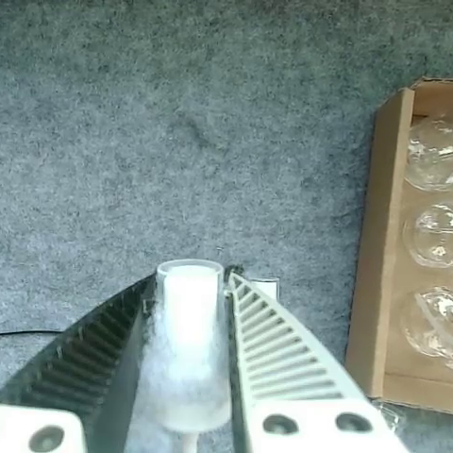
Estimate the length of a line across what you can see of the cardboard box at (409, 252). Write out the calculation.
Real size ≈ 15.3 cm
Edges: (409, 87), (409, 406)
Size in pixels = 406 − 87 = 319 px
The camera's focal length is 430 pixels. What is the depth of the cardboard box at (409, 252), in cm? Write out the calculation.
Depth = focal length × real size / size in pixels = 430 × 15.3 / 319 = 20.6 cm
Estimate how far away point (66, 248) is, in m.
0.260
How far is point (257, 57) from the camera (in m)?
0.248
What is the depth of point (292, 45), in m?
0.246
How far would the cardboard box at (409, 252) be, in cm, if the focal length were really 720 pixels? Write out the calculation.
Depth = focal length × real size / size in pixels = 720 × 15.3 / 319 = 34.5 cm
